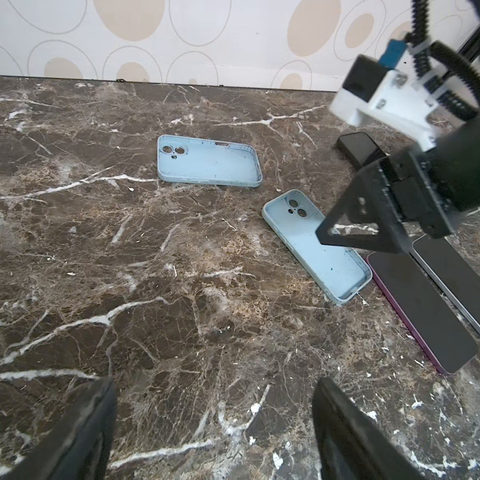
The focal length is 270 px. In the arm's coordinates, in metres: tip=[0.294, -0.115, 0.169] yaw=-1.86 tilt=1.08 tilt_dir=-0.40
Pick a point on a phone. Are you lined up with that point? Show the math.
Phone: pixel (424, 307)
Going straight down, the gripper lands at: (173, 420)
Error right in the image ≈ 0.299 m
Error up in the image ≈ 0.110 m
Image right, in the arm's axes = (cos(yaw), sin(yaw)) = (cos(-1.86), sin(-1.86)) = (-0.285, -0.958)
Image up, in the arm's axes = (-sin(yaw), cos(yaw)) = (0.958, -0.285)
Move = error right * image right + error up * image up = 0.299 * (-0.285, -0.958) + 0.110 * (0.958, -0.285) = (0.020, -0.318) m
New position = tip + move = (0.294, -0.115) + (0.020, -0.318) = (0.314, -0.433) m
Length of the move = sqrt(0.020^2 + (-0.318)^2) = 0.319 m
Lined up (within 0.02 m)? 0.319 >= 0.02, so no
